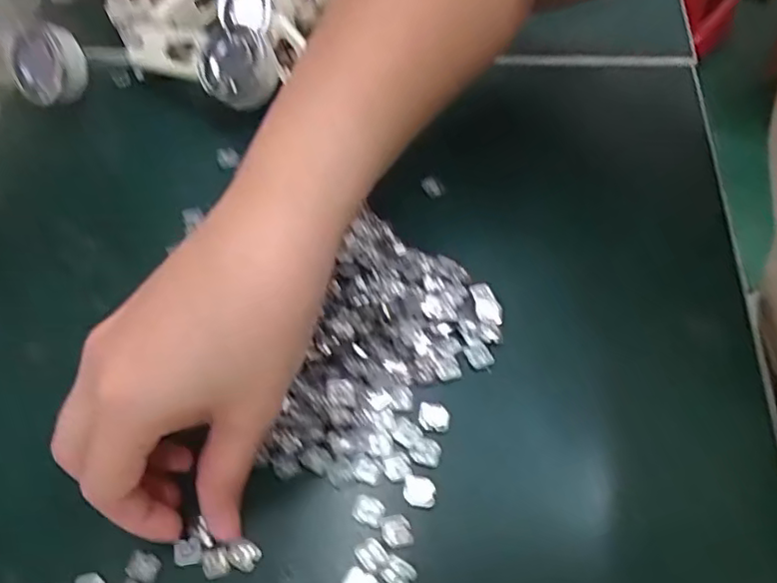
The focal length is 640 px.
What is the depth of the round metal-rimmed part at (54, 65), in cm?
36.5
